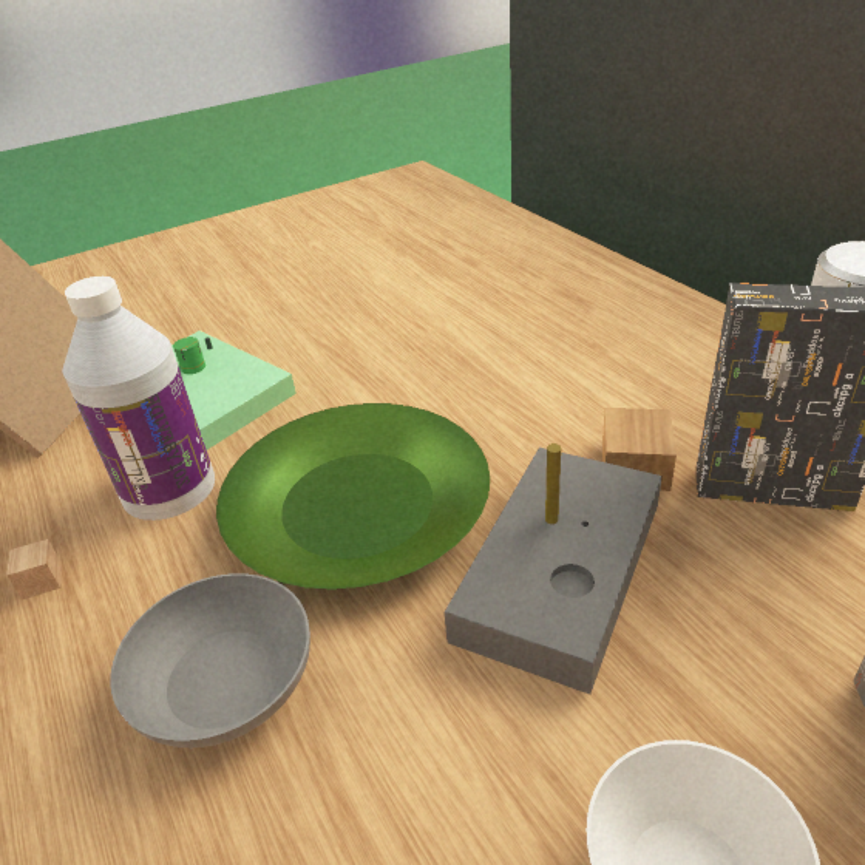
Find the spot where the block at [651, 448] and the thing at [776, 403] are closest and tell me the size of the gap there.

1.7 cm

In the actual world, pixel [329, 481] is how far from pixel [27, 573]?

20.5 cm

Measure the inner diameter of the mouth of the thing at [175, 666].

10.4 cm

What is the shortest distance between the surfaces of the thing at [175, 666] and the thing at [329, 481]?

0.5 cm

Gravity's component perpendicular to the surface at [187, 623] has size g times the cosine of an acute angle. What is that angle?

41 deg

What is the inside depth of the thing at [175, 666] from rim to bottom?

2.6 cm

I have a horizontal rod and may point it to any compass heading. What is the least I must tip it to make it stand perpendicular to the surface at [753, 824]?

35 deg

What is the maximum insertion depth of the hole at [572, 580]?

0.6 cm

